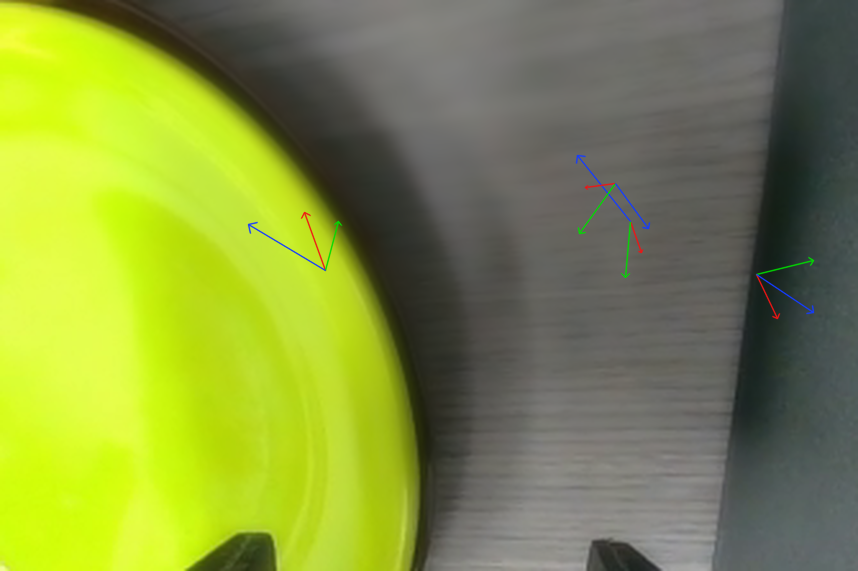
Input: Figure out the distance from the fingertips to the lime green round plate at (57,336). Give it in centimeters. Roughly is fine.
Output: 10 cm
